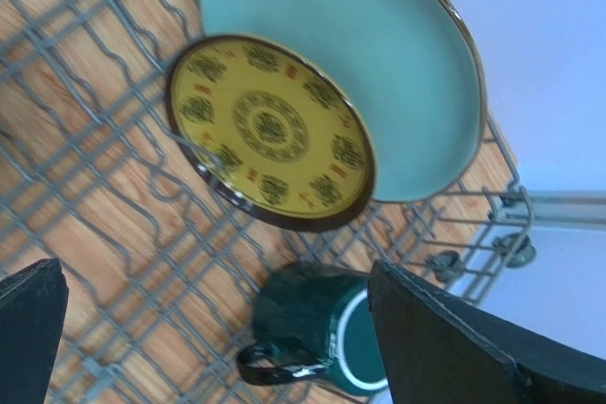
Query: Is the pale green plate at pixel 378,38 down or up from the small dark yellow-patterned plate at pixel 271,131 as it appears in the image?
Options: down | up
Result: up
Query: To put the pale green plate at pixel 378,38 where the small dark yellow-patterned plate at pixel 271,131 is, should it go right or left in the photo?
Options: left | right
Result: left
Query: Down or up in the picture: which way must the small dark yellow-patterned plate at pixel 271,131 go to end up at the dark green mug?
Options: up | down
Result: down
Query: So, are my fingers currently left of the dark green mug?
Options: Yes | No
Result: Yes
